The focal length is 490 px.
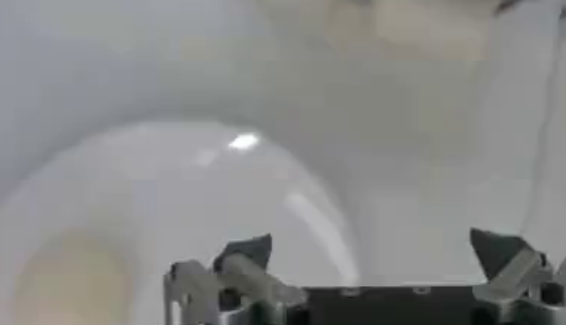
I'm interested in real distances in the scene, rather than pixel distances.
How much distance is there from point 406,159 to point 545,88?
7.86 inches

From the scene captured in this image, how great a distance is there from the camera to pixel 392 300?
5.06 inches

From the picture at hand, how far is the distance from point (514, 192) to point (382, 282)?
183 mm

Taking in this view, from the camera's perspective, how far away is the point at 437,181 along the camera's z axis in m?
0.49

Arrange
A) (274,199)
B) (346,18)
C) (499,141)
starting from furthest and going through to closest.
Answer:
(499,141) > (274,199) > (346,18)

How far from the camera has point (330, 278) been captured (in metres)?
0.46

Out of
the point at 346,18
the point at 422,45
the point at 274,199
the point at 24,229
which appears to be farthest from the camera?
the point at 274,199

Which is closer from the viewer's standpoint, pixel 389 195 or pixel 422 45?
pixel 422 45

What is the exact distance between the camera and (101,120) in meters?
0.42

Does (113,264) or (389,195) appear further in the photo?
(389,195)

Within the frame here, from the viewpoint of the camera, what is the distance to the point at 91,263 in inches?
16.30

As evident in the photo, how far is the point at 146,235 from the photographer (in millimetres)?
424

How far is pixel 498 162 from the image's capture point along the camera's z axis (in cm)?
50.8

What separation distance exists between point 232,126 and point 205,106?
0.096ft

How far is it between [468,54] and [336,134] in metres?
0.19

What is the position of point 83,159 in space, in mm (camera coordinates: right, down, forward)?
(-151, -3, 397)

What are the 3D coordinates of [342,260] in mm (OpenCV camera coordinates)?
(57, 91, 458)

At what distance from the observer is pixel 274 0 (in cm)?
42.3

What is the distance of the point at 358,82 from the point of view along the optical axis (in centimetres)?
46.8

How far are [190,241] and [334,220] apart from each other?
0.415ft

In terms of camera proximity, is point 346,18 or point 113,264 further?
point 113,264

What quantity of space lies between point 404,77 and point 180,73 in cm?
21.7

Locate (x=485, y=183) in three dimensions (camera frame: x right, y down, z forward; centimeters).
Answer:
(21.9, 2.3, 50.5)
